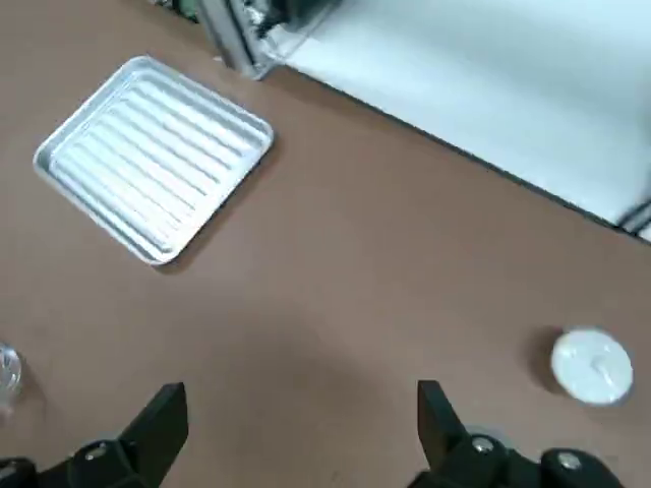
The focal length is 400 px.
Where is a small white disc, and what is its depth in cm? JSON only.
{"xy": [591, 364], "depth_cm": 27.9}
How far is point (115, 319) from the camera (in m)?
0.395
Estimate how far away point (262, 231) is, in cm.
40.3
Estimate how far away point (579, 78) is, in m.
0.408
